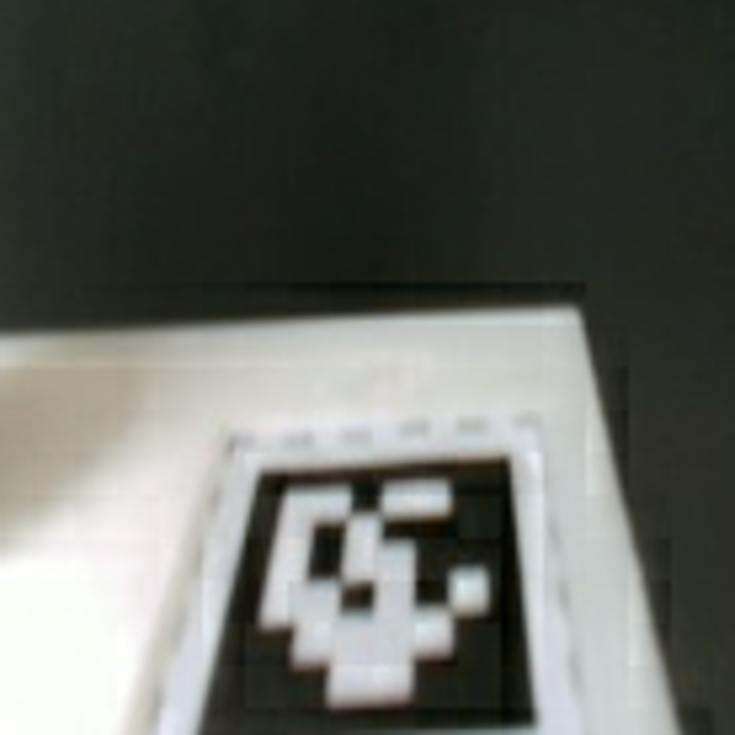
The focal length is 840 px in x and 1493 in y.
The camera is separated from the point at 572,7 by 4.9 inches.
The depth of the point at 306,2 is 5.0 inches.
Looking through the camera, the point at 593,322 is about 5.3 inches away.
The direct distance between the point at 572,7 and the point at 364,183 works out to 1.4 inches.
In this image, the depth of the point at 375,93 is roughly 5.1 inches.
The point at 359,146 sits 5.1 inches from the camera.
